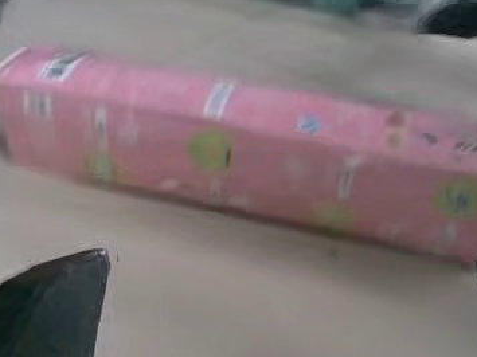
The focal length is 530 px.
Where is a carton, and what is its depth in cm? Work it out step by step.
Pixel: (259, 161)
Edge pixels: (240, 212), (266, 87)
Size in the image = √((266 − 240)² + (212 − 87)²) = 128 px
Real size ≈ 6.5 cm
Distance from the camera = focal length × real size ÷ size in the image = 530 × 6.5 ÷ 128 = 26.9 cm
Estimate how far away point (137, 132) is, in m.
0.263
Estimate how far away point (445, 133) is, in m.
0.255
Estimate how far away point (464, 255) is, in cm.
26.1
